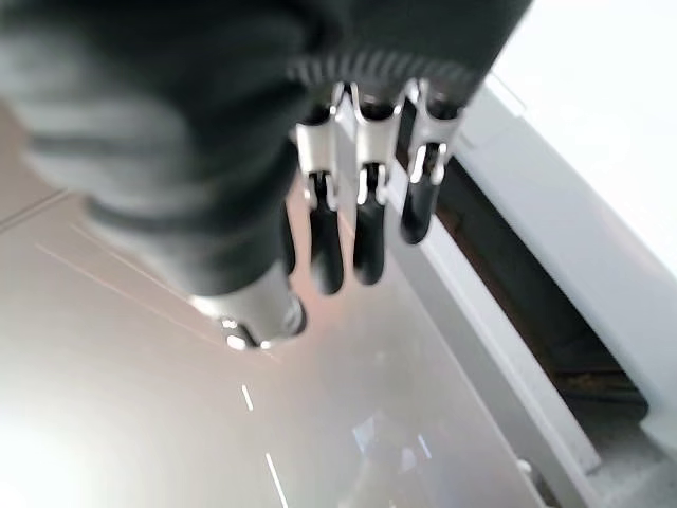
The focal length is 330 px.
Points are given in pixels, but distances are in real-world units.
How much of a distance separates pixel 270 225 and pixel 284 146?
0.60 inches

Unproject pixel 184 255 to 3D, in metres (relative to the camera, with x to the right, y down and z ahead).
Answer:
(-0.026, -0.003, 0.063)

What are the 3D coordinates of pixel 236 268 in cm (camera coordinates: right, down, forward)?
(-1.8, 0.0, 6.9)

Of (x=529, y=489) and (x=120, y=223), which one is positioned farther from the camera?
(x=529, y=489)

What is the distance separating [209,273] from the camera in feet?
0.223

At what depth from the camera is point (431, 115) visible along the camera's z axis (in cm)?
12.1

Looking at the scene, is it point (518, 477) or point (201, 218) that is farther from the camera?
point (518, 477)

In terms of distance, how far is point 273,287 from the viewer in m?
0.078

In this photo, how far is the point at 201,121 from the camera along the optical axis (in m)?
0.048

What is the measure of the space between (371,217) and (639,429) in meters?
0.282

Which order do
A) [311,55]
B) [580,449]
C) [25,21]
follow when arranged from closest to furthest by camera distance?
[25,21] → [311,55] → [580,449]

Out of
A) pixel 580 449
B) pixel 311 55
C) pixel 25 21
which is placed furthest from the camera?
pixel 580 449

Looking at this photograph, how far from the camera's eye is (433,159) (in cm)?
13.6

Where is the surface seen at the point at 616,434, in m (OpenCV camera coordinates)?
(0.227, 0.128, 0.259)

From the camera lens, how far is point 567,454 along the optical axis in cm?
24.6

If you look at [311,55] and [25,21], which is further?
[311,55]

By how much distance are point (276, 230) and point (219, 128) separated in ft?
0.079

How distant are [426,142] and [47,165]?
121 millimetres

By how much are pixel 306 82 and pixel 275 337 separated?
61 millimetres

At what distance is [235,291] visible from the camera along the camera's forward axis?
73mm

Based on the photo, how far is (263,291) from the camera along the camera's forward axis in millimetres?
77

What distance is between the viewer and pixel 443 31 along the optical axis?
0.063 m

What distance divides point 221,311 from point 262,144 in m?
0.039
